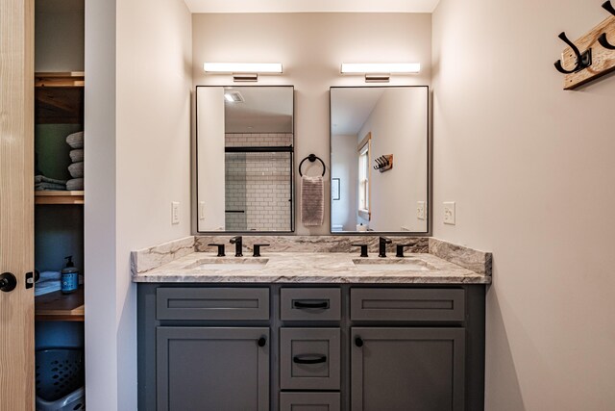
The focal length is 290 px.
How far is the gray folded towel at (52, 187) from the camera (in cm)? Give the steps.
Opposite edges: (34, 186), (65, 186)
Physical size ≈ 13.1 cm
Size in the image = 65 − 34 = 31 px
Distance = focal length × physical size ÷ size in the image = 290 × 13.1 ÷ 31 = 122.5 cm
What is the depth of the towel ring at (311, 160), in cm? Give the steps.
Opposite edges: (298, 166), (325, 166)
Physical size ≈ 18.5 cm
Size in the image = 325 − 298 = 27 px
Distance = focal length × physical size ÷ size in the image = 290 × 18.5 ÷ 27 = 198.7 cm
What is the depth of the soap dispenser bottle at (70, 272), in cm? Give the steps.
Opposite edges: (69, 255), (69, 293)
Physical size ≈ 16.8 cm
Size in the image = 293 − 255 = 38 px
Distance = focal length × physical size ÷ size in the image = 290 × 16.8 ÷ 38 = 128.2 cm
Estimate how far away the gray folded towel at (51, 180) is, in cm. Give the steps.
Opposite edges: (34, 179), (65, 181)
Physical size ≈ 12.8 cm
Size in the image = √((65 − 34)² + (181 − 179)²) = 31 px
Distance = focal length × physical size ÷ size in the image = 290 × 12.8 ÷ 31 = 119.7 cm
